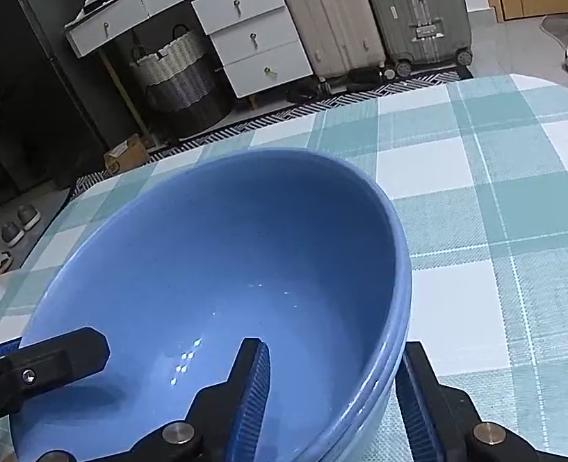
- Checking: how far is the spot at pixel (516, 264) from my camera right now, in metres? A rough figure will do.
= 0.25
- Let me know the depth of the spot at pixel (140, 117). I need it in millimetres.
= 2278
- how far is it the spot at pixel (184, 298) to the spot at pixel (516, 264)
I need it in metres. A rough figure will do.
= 0.21
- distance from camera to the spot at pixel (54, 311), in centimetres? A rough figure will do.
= 20
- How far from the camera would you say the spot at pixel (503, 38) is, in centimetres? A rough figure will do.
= 176
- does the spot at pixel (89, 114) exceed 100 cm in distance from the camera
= Yes.
